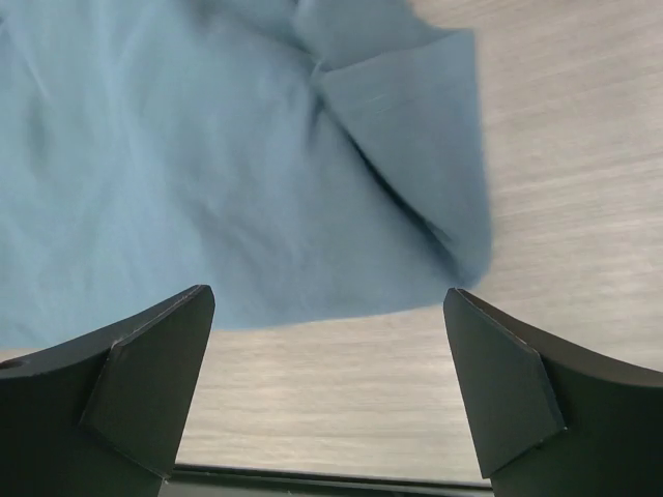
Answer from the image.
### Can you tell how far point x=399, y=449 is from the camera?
around 0.27 meters

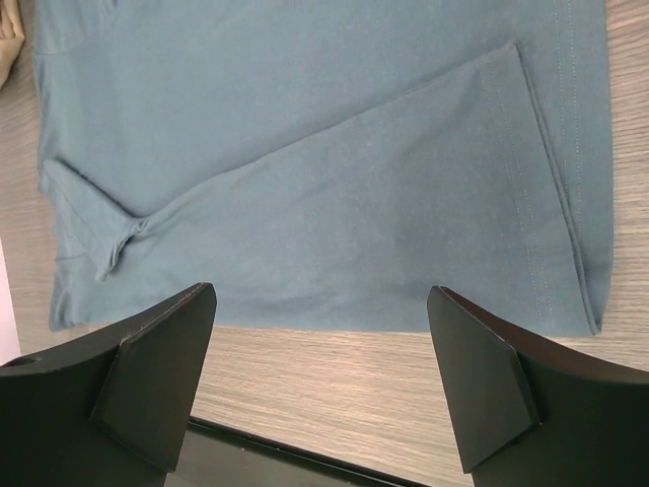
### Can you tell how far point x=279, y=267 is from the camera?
around 0.34 meters

